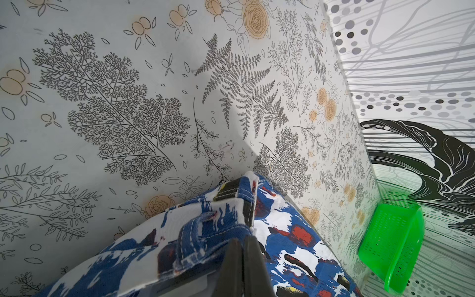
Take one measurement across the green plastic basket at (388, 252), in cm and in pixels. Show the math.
Actual size ≈ 22.4 cm
Edges: (379, 277), (404, 207)
Size in pixels = √((404 − 379)² + (277 − 207)²) = 74 px
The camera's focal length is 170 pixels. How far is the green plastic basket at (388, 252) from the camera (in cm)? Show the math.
Distance = focal length × actual size ÷ size in pixels = 170 × 22.4 ÷ 74 = 51.5 cm
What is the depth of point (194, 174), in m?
0.205
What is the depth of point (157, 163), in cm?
17.9
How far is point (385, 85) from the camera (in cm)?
33.2
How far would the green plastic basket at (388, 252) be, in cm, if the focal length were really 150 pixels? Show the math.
Distance = focal length × actual size ÷ size in pixels = 150 × 22.4 ÷ 74 = 45.4 cm
